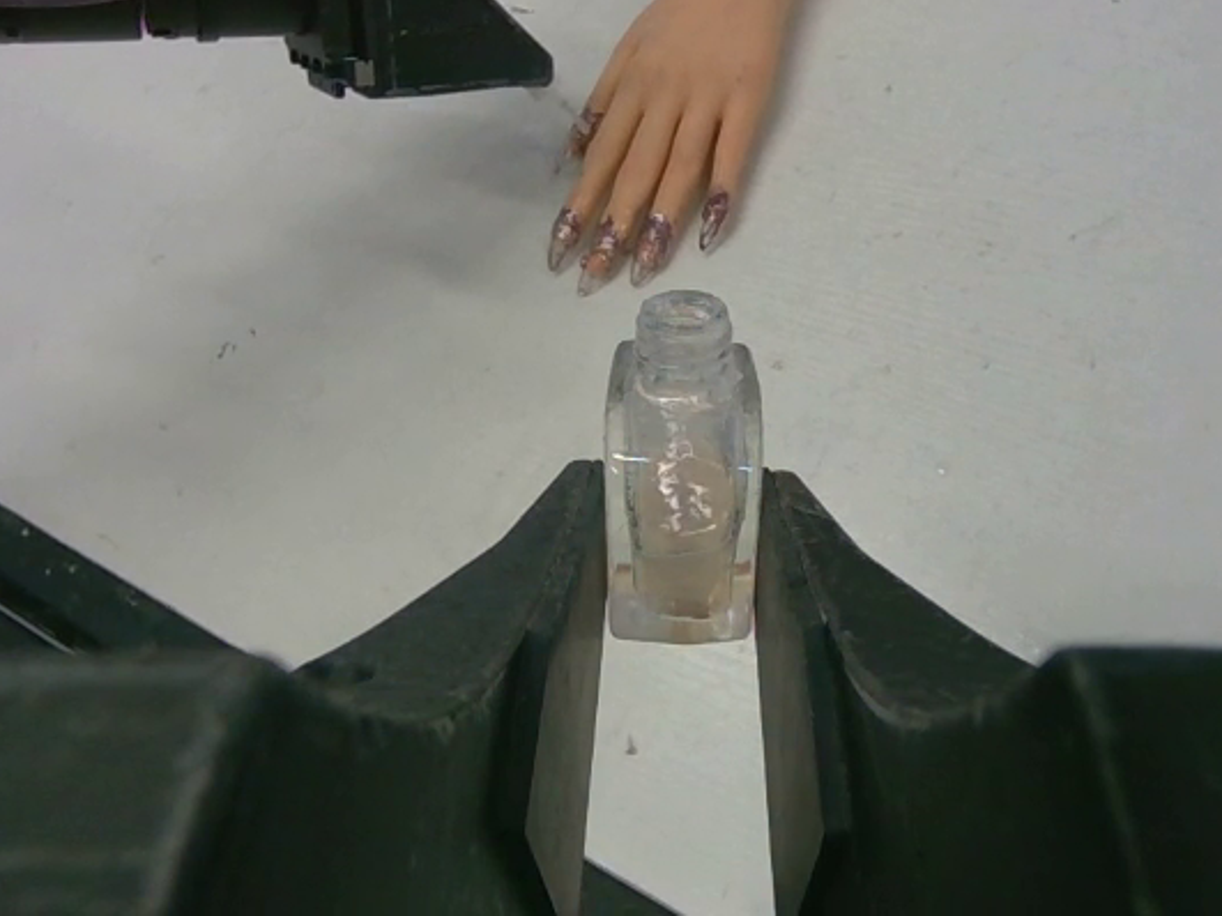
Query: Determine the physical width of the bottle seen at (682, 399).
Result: I'd put it at 2.0 cm.
